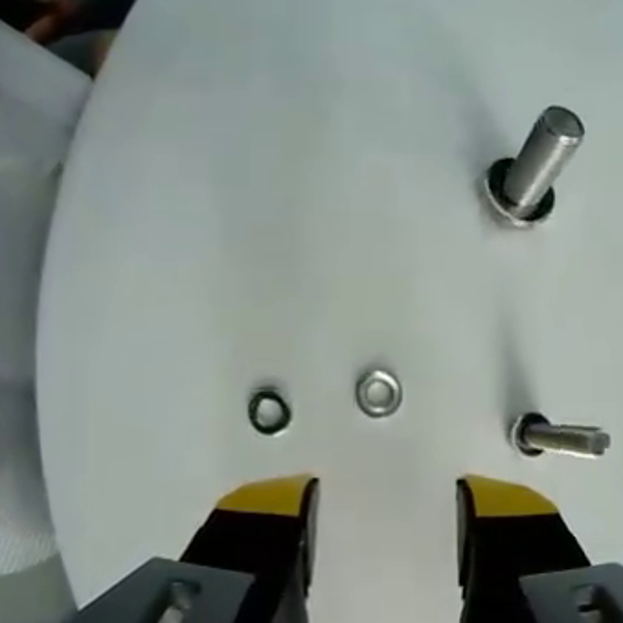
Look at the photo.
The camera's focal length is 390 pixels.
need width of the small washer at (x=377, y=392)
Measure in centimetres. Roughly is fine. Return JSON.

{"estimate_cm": 2}

